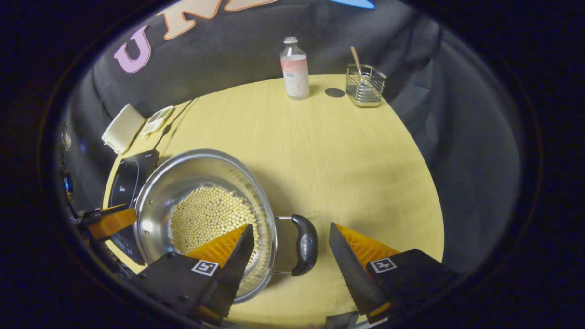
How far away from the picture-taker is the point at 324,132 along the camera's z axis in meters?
0.303

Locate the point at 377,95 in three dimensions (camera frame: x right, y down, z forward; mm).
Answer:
(207, -191, 300)

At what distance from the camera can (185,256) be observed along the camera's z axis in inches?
2.54

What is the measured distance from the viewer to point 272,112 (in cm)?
35.4

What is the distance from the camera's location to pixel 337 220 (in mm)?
208

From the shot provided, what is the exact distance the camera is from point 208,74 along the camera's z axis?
392 millimetres

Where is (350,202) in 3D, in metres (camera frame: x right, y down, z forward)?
(0.090, 0.067, 0.221)

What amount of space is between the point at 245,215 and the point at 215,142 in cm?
20.7

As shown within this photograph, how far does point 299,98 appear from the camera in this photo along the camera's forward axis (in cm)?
36.6

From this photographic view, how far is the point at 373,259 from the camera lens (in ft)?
0.246

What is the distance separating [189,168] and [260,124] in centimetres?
19.0

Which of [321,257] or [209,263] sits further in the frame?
[321,257]

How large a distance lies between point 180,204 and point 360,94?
0.468 m

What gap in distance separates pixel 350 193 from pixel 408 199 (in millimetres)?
113

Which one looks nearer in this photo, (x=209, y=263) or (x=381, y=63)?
(x=209, y=263)

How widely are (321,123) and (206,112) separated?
349 mm

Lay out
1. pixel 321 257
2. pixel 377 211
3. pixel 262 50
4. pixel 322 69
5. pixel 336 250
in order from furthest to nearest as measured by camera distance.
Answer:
pixel 322 69 > pixel 262 50 > pixel 377 211 > pixel 321 257 > pixel 336 250

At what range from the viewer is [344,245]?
0.103 m

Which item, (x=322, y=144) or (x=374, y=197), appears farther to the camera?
(x=322, y=144)

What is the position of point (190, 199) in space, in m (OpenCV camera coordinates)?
(-0.191, 0.074, 0.236)

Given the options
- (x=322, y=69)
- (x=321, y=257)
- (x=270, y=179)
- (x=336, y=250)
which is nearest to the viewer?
(x=336, y=250)

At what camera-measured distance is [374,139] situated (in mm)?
280

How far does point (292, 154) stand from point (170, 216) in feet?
0.912
